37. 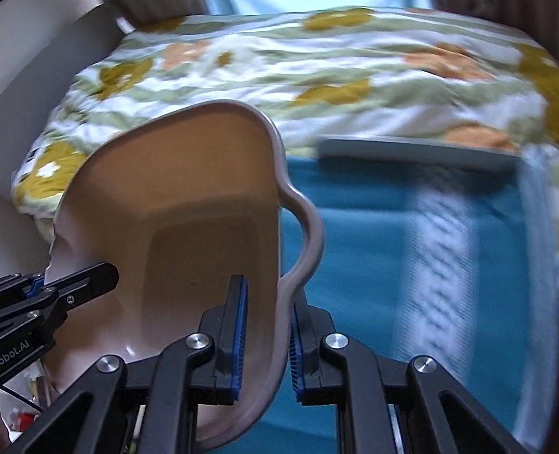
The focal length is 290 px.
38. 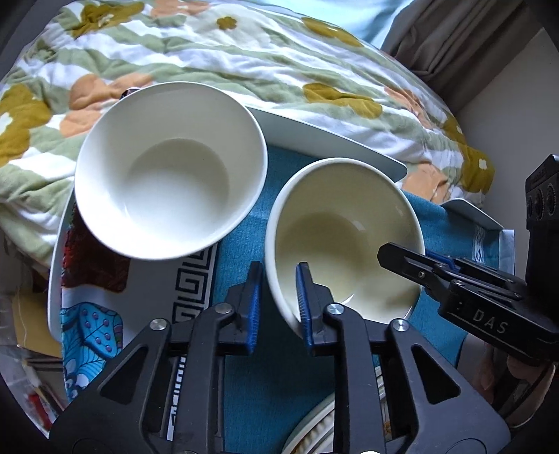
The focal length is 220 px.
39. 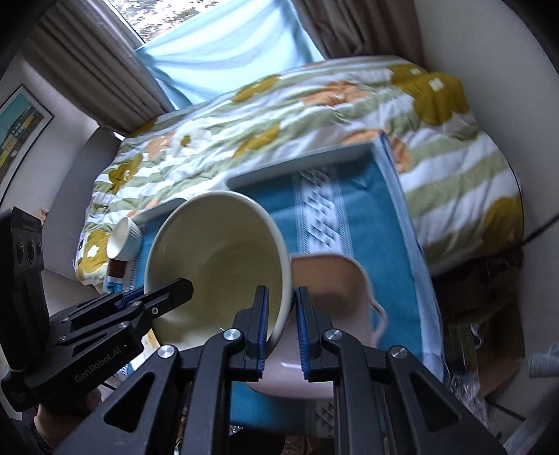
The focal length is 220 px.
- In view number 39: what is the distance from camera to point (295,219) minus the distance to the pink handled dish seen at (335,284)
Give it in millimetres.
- Subtracting the depth of the pink handled dish seen at (335,284) from that of point (295,219) gives 79 millimeters.
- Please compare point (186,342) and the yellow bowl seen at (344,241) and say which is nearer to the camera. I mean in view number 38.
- Between point (186,342) and the yellow bowl seen at (344,241), the lens is nearest to point (186,342).
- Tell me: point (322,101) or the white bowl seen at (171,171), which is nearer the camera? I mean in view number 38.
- Comparing point (322,101) and the white bowl seen at (171,171), the smaller distance from the camera belongs to the white bowl seen at (171,171).
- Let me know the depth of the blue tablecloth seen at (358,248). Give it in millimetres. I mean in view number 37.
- The blue tablecloth seen at (358,248) is at a depth of 286 millimeters.
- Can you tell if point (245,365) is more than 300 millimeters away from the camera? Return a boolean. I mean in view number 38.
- False
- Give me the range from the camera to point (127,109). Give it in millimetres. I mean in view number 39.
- Point (127,109) appears at a camera distance of 1015 millimeters.
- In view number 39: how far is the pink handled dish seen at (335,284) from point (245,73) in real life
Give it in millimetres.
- A straight line from point (245,73) to the pink handled dish seen at (335,284) would be 1420 millimeters long.
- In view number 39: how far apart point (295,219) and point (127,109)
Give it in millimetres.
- The distance of point (295,219) from point (127,109) is about 1574 millimeters.
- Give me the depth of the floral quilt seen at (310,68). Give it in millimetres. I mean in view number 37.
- From the lens, the floral quilt seen at (310,68) is about 746 millimeters away.
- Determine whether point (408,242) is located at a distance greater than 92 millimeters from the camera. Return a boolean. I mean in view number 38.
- True
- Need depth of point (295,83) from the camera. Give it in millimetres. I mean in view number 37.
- From where the picture was taken, point (295,83) is about 732 millimeters away.
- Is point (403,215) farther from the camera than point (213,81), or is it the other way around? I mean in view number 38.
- As for point (403,215) and point (213,81), the farther away is point (213,81).
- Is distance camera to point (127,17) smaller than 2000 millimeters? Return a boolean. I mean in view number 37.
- True
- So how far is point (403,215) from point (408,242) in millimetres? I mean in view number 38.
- Between point (403,215) and point (408,242), the distance is 21 millimeters.
